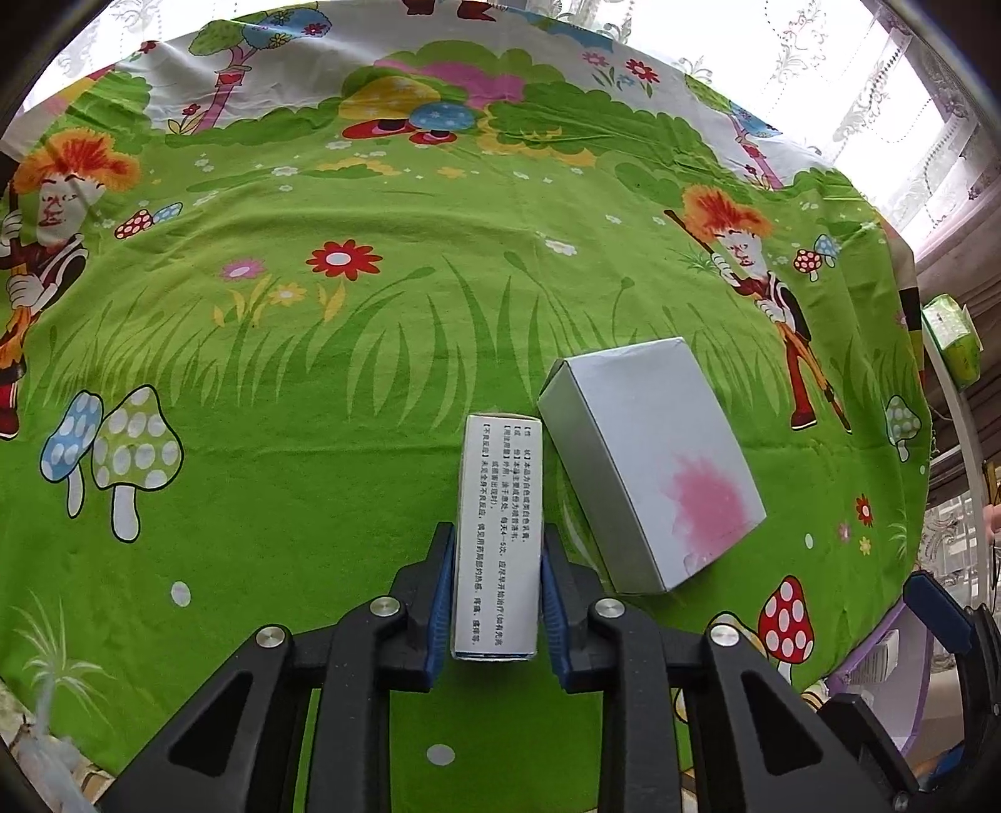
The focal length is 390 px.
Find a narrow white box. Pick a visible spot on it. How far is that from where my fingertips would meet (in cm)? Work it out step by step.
Where the fingertips would meet: pixel (493, 532), depth ≈ 13.1 cm
Narrow white box: pixel (498, 532), depth ≈ 10.5 cm
Ahead = object depth - fingertip depth = 10.5 - 13.1 = -2.6 cm
Right of the fingertips ≈ 0.2 cm
Down from the fingertips ≈ -0.7 cm
Straight-line distance = √(ahead² + right² + down²) = √((-2.6)² + 0.2² + (-0.7)²) = 2.7 cm
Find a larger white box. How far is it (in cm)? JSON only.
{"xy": [651, 463], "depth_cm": 12.4}
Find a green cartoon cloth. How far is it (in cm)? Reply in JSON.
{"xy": [313, 376], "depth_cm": 14.8}
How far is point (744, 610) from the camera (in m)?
0.146
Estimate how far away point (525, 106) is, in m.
0.268
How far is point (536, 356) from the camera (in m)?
0.174
